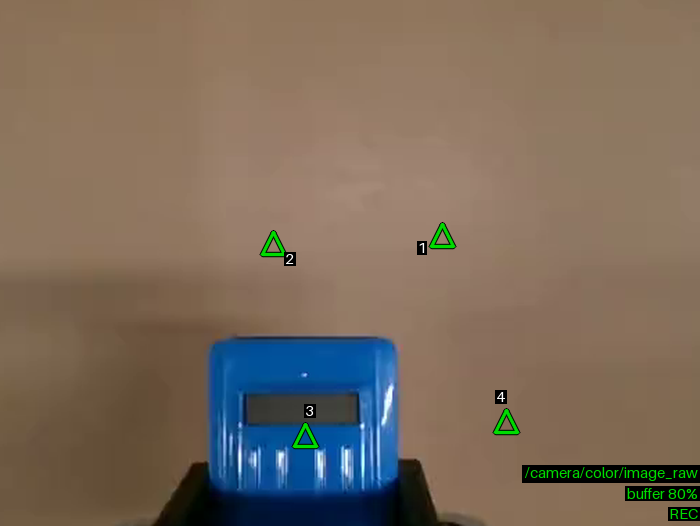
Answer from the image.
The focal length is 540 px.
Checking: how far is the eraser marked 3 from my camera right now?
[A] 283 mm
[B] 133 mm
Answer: [B] 133 mm
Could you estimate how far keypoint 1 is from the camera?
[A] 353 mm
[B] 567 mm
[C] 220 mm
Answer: [A] 353 mm
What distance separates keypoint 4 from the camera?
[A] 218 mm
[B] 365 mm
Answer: [B] 365 mm
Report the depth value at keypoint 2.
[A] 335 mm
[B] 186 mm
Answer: [A] 335 mm
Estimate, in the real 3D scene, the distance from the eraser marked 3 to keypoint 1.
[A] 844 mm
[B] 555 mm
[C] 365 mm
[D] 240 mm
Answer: [D] 240 mm
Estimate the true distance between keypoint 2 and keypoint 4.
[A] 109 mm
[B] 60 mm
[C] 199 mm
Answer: [C] 199 mm
